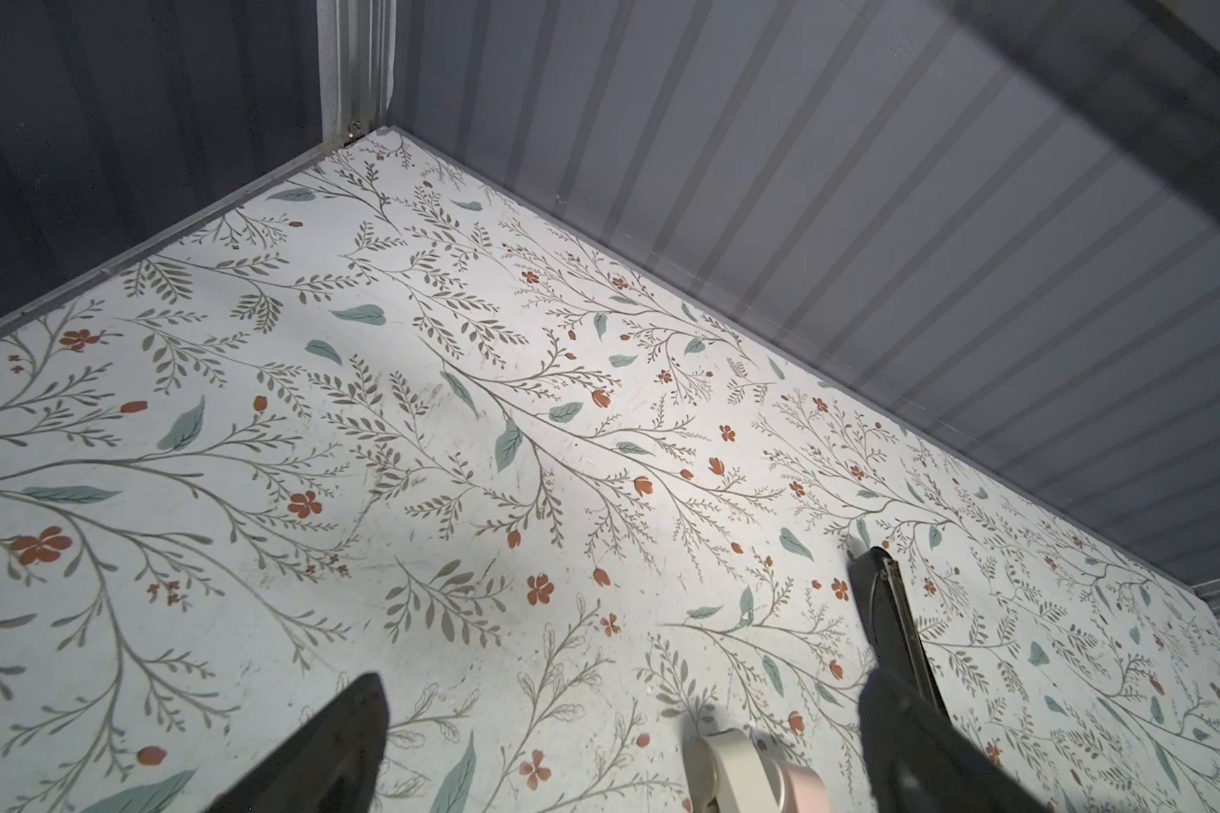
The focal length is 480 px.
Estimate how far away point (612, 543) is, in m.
0.306
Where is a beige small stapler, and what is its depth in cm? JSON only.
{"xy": [760, 802], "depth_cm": 22.4}
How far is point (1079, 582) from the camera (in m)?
0.516
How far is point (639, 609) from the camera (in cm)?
29.0
